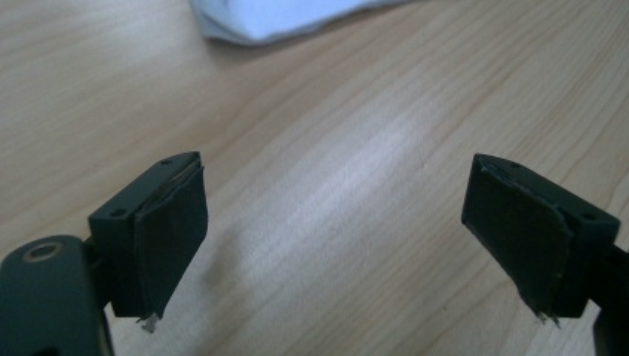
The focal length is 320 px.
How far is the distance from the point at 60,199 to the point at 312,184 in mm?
98

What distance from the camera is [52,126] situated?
138 mm

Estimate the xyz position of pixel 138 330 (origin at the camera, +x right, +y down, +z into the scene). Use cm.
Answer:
(-5.8, 5.0, 10.6)

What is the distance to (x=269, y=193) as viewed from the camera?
0.130 m

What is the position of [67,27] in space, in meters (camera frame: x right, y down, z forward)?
(-0.128, -0.078, 0.165)

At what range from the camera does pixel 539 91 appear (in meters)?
0.164

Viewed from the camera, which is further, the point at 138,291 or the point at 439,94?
the point at 439,94

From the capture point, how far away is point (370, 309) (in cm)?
11.3

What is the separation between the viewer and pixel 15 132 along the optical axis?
0.136 metres

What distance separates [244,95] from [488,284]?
0.129 m

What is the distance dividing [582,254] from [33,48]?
0.750 feet

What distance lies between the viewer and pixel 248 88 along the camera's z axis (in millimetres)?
153

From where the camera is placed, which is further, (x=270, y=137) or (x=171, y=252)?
(x=270, y=137)

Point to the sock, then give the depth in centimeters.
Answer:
(273, 20), 16.4 centimeters

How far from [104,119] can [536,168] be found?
0.193m

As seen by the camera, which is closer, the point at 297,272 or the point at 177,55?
the point at 297,272

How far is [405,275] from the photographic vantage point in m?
0.119

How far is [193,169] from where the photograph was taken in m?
0.092
